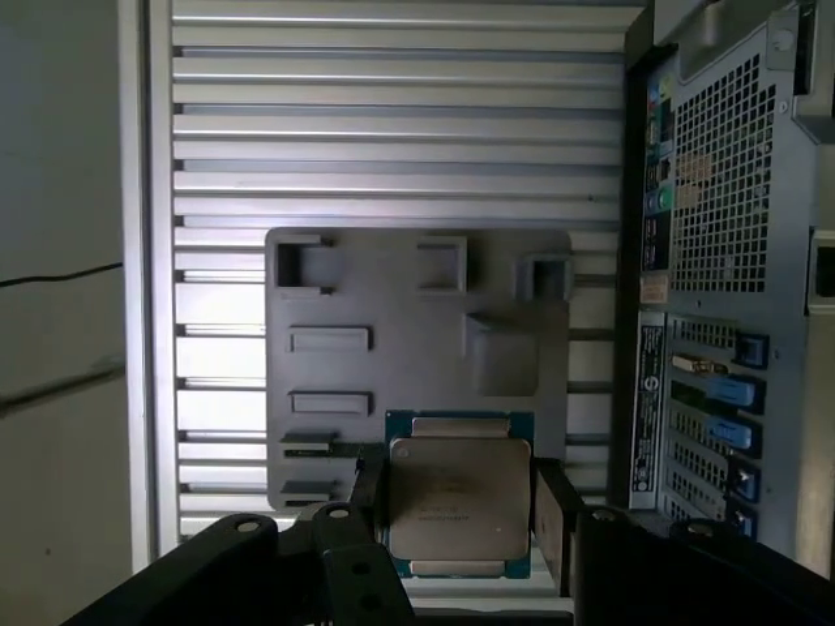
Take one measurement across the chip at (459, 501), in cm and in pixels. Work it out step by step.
Physical size ≈ 3.8 cm
Edge pixels: (458, 561), (461, 438)
Size in pixels = sqrt((461 - 458)^2 + (561 - 438)^2) = 123 px
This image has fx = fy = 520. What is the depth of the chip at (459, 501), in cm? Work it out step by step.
Depth = focal length * physical size / size in pixels = 520 * 3.8 / 123 = 16.1 cm
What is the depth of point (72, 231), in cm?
119.4
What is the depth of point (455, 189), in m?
0.369
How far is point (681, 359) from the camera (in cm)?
32.8
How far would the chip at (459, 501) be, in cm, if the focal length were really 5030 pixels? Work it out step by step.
Depth = focal length * physical size / size in pixels = 5030 * 3.8 / 123 = 155.4 cm
